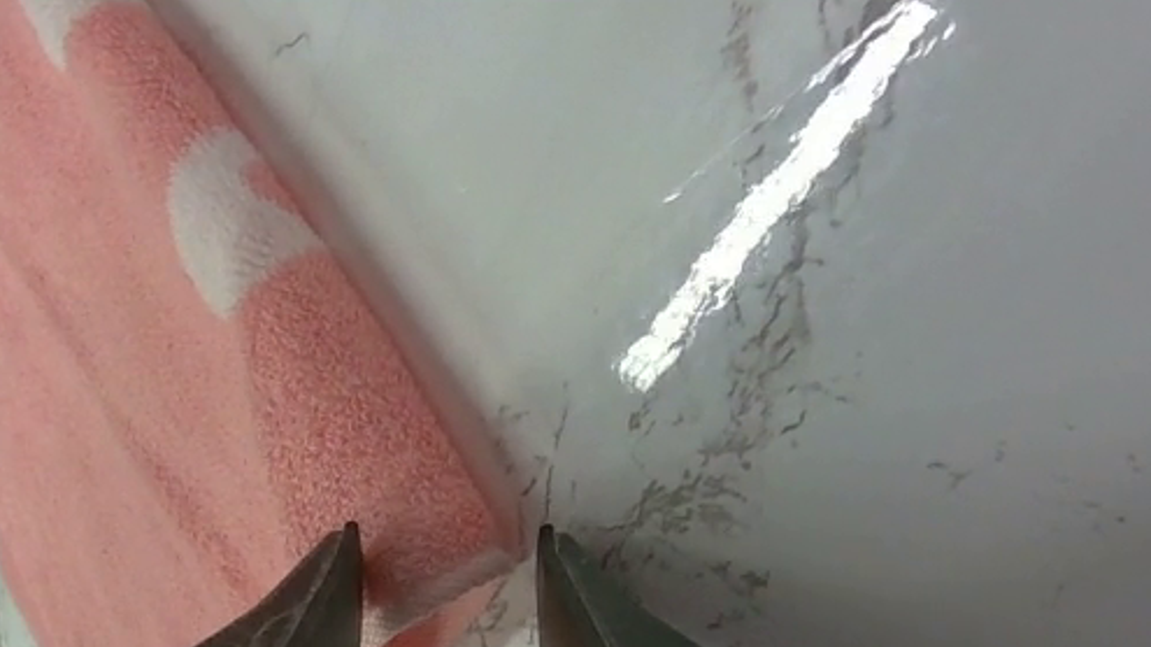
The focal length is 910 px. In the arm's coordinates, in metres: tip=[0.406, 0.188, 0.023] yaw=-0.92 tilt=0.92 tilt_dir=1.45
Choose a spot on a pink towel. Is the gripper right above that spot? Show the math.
Pink towel: at (161, 389)
Going straight down, the gripper lands at: (446, 559)
Offset right in the picture ≈ -0.103 m
Offset up in the picture ≈ 0.010 m
Picture right, in the arm's axes = (cos(yaw), sin(yaw)) = (cos(-0.92), sin(-0.92)) = (0.606, -0.796)
Picture up, in the arm's axes = (-sin(yaw), cos(yaw)) = (0.796, 0.606)
Move = offset right × picture right + offset up × picture up = -0.103 × (0.606, -0.796) + 0.010 × (0.796, 0.606) = (-0.054, 0.088) m
Goal = tip + move = (0.406, 0.188) + (-0.054, 0.088) = (0.352, 0.276) m
Distance to move = √((-0.054)² + 0.088²) = 0.103 m
Lined up (within 0.02 m)? 0.103 ≥ 0.02, so no
